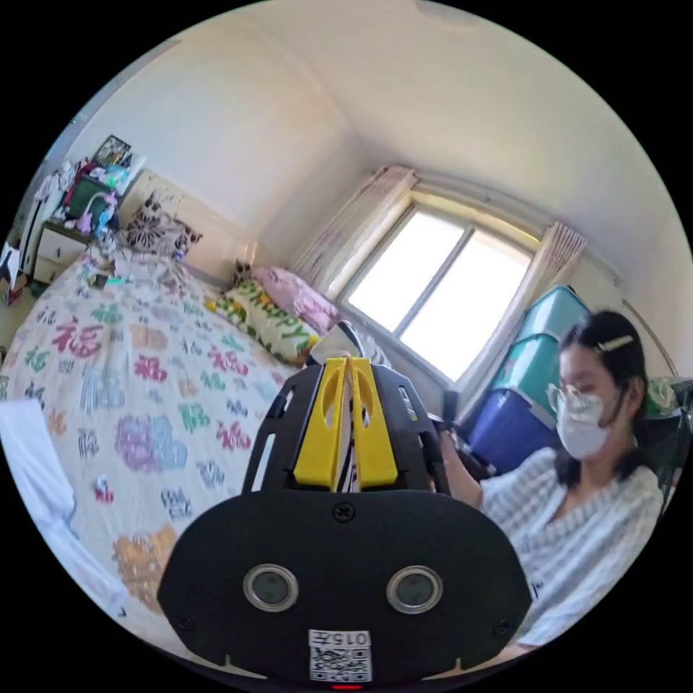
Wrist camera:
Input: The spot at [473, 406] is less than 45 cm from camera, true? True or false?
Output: false
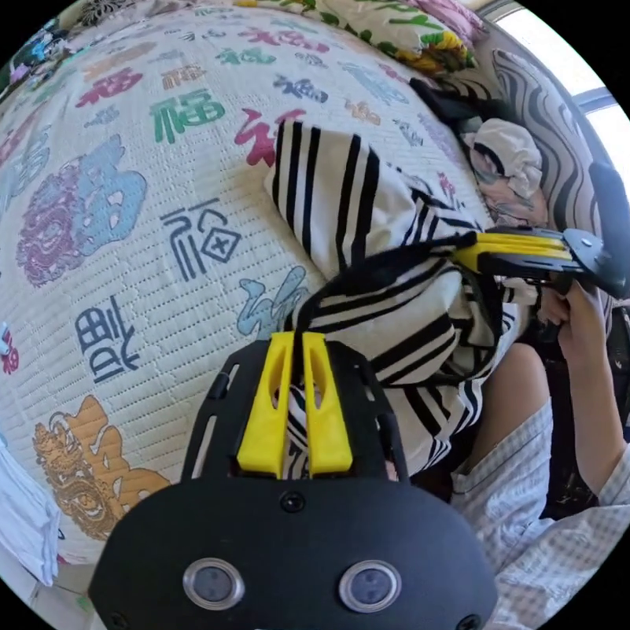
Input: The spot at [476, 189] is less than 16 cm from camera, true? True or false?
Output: false
